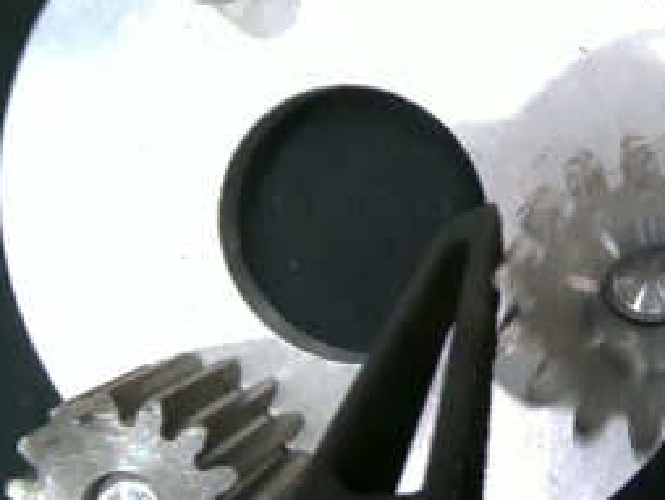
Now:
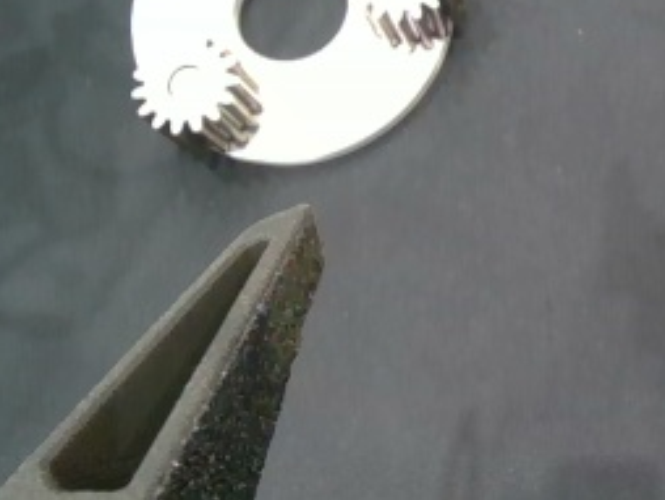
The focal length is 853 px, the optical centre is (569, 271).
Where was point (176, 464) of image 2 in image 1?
on the gripper
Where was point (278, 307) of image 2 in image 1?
on the gripper
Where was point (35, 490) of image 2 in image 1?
on the gripper
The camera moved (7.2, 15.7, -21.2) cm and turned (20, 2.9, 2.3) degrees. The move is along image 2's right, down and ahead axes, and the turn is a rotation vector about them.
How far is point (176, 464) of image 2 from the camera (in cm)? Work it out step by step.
Match in image 1: it moves with the camera, so can't triangulate
Estimated depth ≈ 8.0 cm
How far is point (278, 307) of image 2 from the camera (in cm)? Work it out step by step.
Match in image 1: it moves with the camera, so can't triangulate
Estimated depth ≈ 10.8 cm
